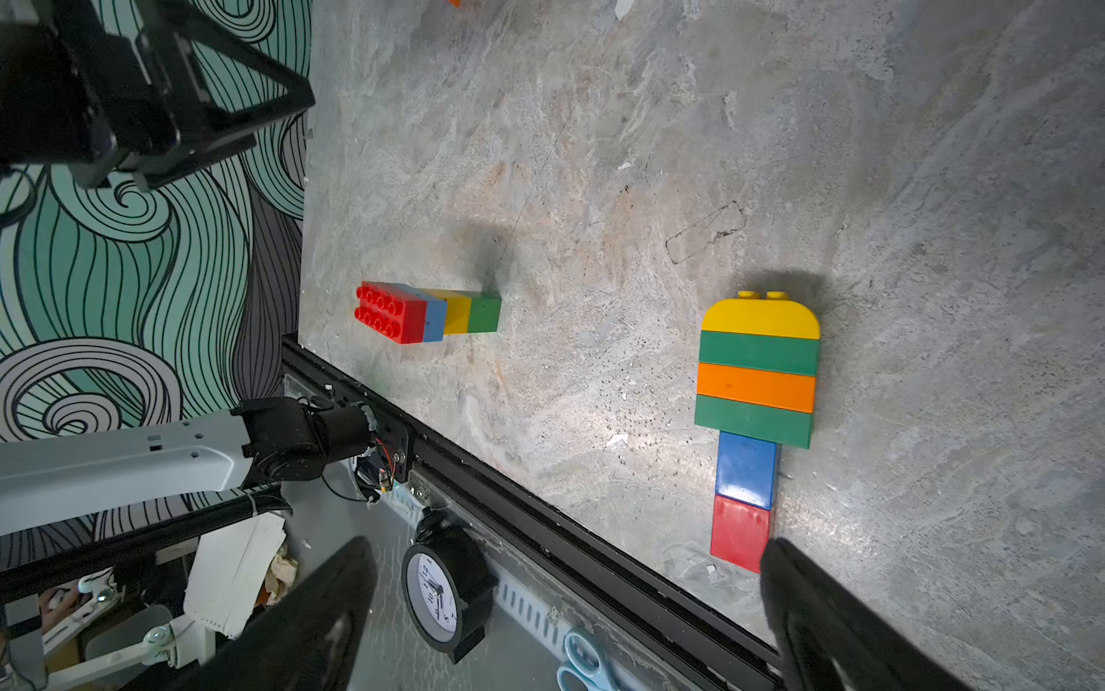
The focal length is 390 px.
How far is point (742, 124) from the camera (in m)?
0.255
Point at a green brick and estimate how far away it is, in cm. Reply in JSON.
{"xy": [765, 423], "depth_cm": 22.7}
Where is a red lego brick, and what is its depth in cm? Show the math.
Pixel: (742, 524)
Edges: (730, 562), (745, 504)
Size in pixels = √((745 − 730)² + (562 − 504)²) = 60 px
Actual size ≈ 3.7 cm
Depth = focal length × actual size / size in pixels = 390 × 3.7 / 60 = 24.1 cm
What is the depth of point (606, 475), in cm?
32.7
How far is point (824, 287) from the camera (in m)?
0.233
